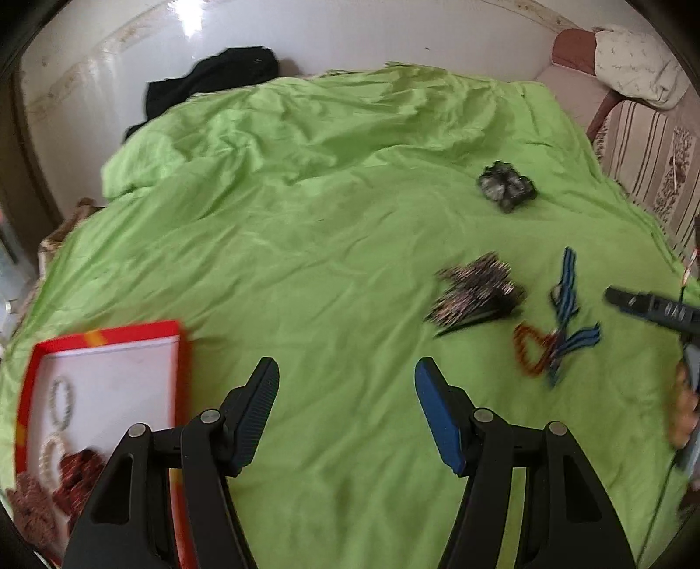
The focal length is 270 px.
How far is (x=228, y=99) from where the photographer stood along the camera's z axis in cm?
37.8

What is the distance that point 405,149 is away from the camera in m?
0.389

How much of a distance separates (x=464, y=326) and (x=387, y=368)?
7.8 centimetres

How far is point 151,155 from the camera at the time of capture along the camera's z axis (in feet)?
1.198

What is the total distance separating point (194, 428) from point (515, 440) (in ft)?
0.324

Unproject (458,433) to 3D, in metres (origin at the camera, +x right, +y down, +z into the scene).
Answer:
(0.033, 0.042, 0.067)

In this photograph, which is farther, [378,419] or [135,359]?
[135,359]

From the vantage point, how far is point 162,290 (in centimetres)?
25.9

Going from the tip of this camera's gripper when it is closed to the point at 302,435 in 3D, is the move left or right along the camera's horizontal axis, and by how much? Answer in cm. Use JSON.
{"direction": "left", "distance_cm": 3.1}

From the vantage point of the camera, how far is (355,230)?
12.20 inches

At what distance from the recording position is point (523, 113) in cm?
36.5

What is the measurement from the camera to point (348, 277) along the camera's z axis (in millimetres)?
261

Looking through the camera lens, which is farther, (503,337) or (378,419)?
(503,337)

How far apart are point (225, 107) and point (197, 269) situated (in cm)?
34.1

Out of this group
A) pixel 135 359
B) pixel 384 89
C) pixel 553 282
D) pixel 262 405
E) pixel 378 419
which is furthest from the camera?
pixel 384 89

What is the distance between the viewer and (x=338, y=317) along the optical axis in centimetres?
23.0

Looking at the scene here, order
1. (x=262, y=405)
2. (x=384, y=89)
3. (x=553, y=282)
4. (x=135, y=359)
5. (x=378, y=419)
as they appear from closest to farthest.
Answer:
(x=262, y=405) < (x=378, y=419) < (x=135, y=359) < (x=553, y=282) < (x=384, y=89)

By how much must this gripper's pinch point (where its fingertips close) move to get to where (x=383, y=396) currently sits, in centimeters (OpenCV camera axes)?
(2.5, 4.0, 5.2)

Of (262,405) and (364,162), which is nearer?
(262,405)

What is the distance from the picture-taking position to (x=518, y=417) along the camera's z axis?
0.160 m

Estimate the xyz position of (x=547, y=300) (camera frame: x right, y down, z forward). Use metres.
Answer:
(0.216, 0.008, 0.233)

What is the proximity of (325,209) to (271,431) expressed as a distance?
0.266 metres

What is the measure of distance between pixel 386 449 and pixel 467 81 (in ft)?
2.048

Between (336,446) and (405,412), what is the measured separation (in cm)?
5.3

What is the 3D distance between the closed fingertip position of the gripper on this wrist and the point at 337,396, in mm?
66

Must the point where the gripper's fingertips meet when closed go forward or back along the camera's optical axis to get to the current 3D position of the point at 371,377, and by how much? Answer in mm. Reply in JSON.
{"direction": "forward", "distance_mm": 62}

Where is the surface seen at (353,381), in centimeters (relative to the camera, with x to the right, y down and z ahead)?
(0.4, 6.5, 19.1)
